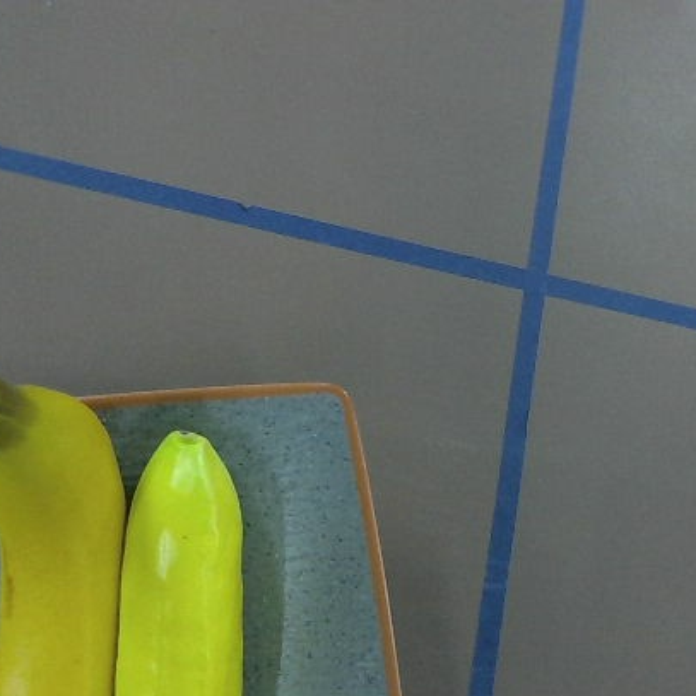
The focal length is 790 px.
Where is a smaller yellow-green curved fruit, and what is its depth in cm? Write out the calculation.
Position in the image: (182, 599)
Opposite edges: (120, 623), (241, 635)
Apparent size = sqrt((241 - 120)**2 + (635 - 623)**2) = 122 px
Actual size ~ 3.7 cm
Depth = focal length * actual size / apparent size = 790 * 3.7 / 122 = 24.0 cm
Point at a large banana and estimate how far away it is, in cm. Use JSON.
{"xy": [52, 479], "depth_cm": 22.8}
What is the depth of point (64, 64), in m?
0.342
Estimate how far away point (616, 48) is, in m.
0.391
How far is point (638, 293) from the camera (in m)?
0.370
